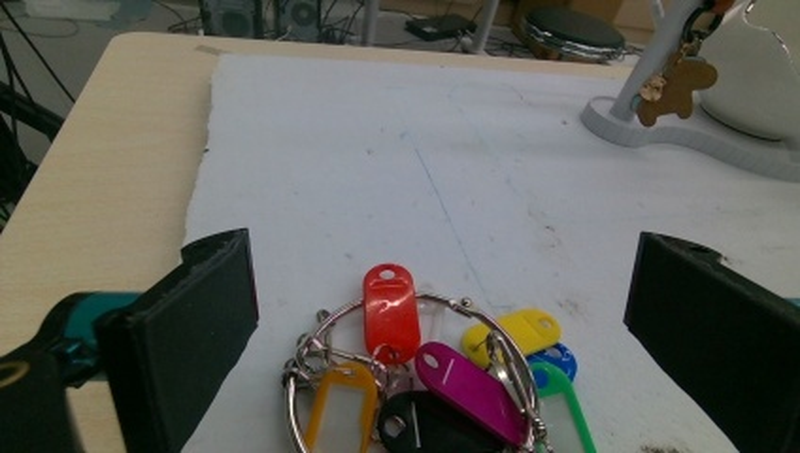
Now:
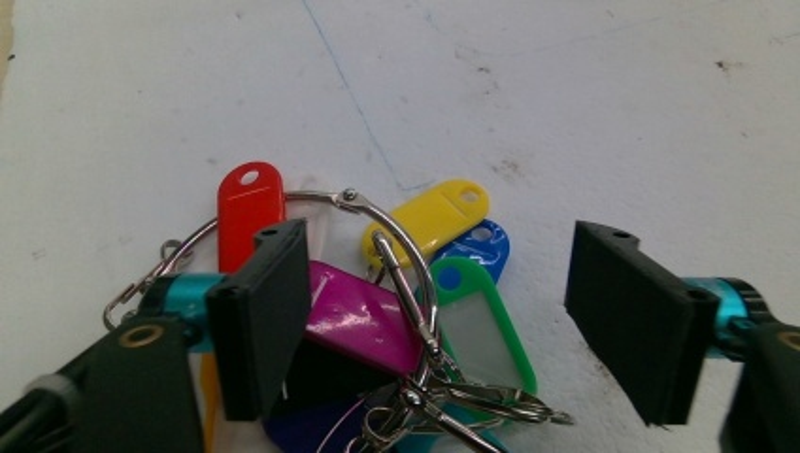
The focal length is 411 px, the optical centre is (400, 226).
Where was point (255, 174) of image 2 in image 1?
[392, 273]
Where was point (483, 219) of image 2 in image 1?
[557, 343]
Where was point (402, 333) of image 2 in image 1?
[511, 413]
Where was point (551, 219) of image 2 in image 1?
[604, 352]
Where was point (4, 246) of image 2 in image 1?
hidden
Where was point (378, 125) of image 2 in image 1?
[472, 254]
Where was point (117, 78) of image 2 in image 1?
[280, 180]
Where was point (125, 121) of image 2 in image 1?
[285, 213]
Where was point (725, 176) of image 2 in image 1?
hidden
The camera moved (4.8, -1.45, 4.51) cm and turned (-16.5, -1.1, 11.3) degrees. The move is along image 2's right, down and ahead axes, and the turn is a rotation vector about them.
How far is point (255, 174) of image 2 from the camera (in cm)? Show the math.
Same point in image 1: (392, 273)
Lens distortion: small
With the camera's turn undone = (392, 273) rotated by (16.5, 1.1, -11.3) degrees = (398, 154)
Parallax in x = 398 − 255 = 143 px
Pixels from centre = 398 − 400 = -2 px
Depth = (focal length × move right − pixels from centre × move ahead) ÷ parallax = (411 × 4.8 − (-2) × 4.51) ÷ 143 = (1972.8 − (-9.02)) ÷ 143 = 1981.82 ÷ 143 = 13.9 cm
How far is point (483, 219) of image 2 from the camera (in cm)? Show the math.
Same point in image 1: (557, 343)
Lens distortion: small
With the camera's turn undone = (557, 343) rotated by (16.5, 1.1, -11.3) degrees = (570, 190)
Parallax in x = 570 − 483 = 87 px
Pixels from centre = 570 − 400 = 170 px
Depth = (focal length × move right − pixels from centre × move ahead) ÷ parallax = (411 × 4.8 − 170 × 4.51) ÷ 87 = (1972.8 − 766.7) ÷ 87 = 1206.1 ÷ 87 = 13.9 cm
